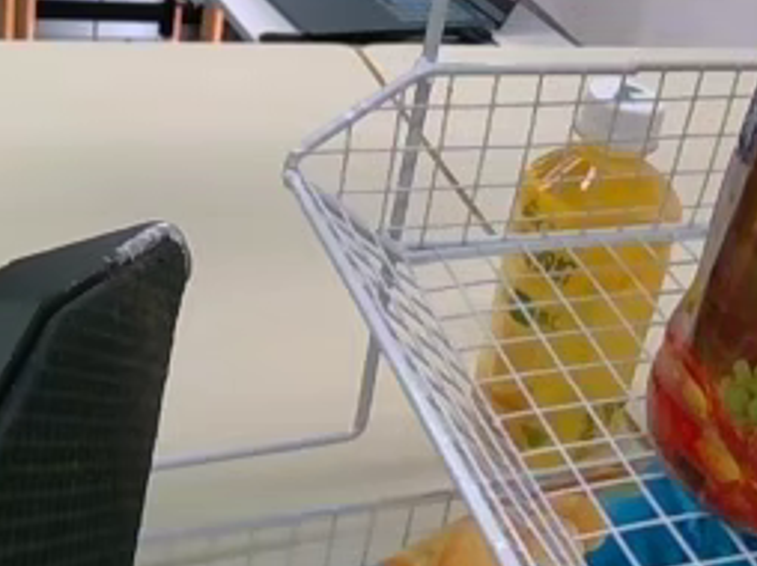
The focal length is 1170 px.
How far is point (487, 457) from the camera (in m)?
0.220
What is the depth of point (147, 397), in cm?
9.1
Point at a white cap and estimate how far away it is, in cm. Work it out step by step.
Pixel: (621, 117)
Opposite edges: (583, 102), (660, 125)
Span in the image = √((660 − 583)² + (125 − 102)²) = 80 px
Actual span ≈ 2.8 cm
Distance from the camera = focal length × actual span ÷ span in the image = 1170 × 2.8 ÷ 80 = 41.0 cm
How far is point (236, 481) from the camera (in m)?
0.421
